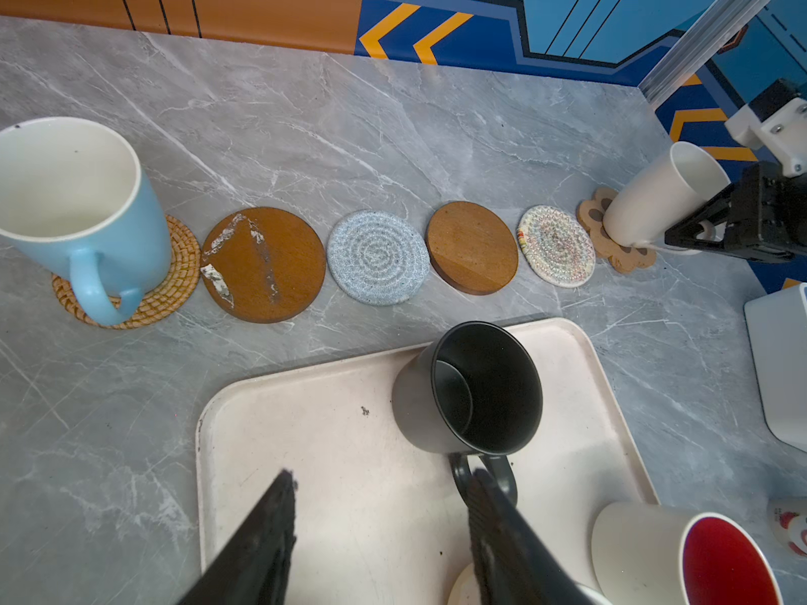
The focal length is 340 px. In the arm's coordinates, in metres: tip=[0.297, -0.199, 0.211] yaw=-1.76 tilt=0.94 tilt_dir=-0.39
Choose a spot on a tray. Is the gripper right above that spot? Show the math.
Tray: at (381, 509)
Going straight down, the gripper lands at: (316, 479)
Gap right in the picture ≈ 0.052 m
Gap up in the picture ≈ -0.021 m
Picture right, in the arm's axes = (cos(yaw), sin(yaw)) = (cos(-1.76), sin(-1.76)) = (-0.188, -0.982)
Picture up, in the arm's axes = (-sin(yaw), cos(yaw)) = (0.982, -0.188)
Move = gap right · picture right + gap up · picture up = 0.052 · (-0.188, -0.982) + (-0.021) · (0.982, -0.188) = (-0.030, -0.047) m
Target = tip + move = (0.297, -0.199) + (-0.030, -0.047) = (0.267, -0.246) m
Distance to move = √((-0.030)² + (-0.047)²) = 0.056 m
Lined up (within 0.02 m)? 0.056 ≥ 0.02, so no
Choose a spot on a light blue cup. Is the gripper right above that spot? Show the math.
Light blue cup: at (58, 190)
Going straight down, the gripper lands at: (316, 479)
Gap right in the picture ≈ -0.192 m
Gap up in the picture ≈ 0.169 m
Picture right, in the arm's axes = (cos(yaw), sin(yaw)) = (cos(-1.76), sin(-1.76)) = (-0.188, -0.982)
Picture up, in the arm's axes = (-sin(yaw), cos(yaw)) = (0.982, -0.188)
Move = gap right · picture right + gap up · picture up = -0.192 · (-0.188, -0.982) + 0.169 · (0.982, -0.188) = (0.202, 0.157) m
Target = tip + move = (0.297, -0.199) + (0.202, 0.157) = (0.499, -0.042) m
Distance to move = √(0.202² + 0.157²) = 0.256 m
Lined up (within 0.02 m)? 0.256 ≥ 0.02, so no
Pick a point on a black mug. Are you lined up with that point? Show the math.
Black mug: at (468, 400)
Going straight down, the gripper lands at: (316, 479)
Gap right in the picture ≈ 0.131 m
Gap up in the picture ≈ 0.059 m
Picture right, in the arm's axes = (cos(yaw), sin(yaw)) = (cos(-1.76), sin(-1.76)) = (-0.188, -0.982)
Picture up, in the arm's axes = (-sin(yaw), cos(yaw)) = (0.982, -0.188)
Move = gap right · picture right + gap up · picture up = 0.131 · (-0.188, -0.982) + 0.059 · (0.982, -0.188) = (0.033, -0.140) m
Target = tip + move = (0.297, -0.199) + (0.033, -0.140) = (0.330, -0.339) m
Distance to move = √(0.033² + (-0.140)²) = 0.144 m
Lined up (within 0.02 m)? 0.144 ≥ 0.02, so no
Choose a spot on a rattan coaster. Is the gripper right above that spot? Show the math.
Rattan coaster: at (165, 299)
Going straight down, the gripper lands at: (316, 479)
Gap right in the picture ≈ -0.133 m
Gap up in the picture ≈ 0.128 m
Picture right, in the arm's axes = (cos(yaw), sin(yaw)) = (cos(-1.76), sin(-1.76)) = (-0.188, -0.982)
Picture up, in the arm's axes = (-sin(yaw), cos(yaw)) = (0.982, -0.188)
Move = gap right · picture right + gap up · picture up = -0.133 · (-0.188, -0.982) + 0.128 · (0.982, -0.188) = (0.151, 0.107) m
Target = tip + move = (0.297, -0.199) + (0.151, 0.107) = (0.448, -0.092) m
Distance to move = √(0.151² + 0.107²) = 0.185 m
Lined up (within 0.02 m)? 0.185 ≥ 0.02, so no
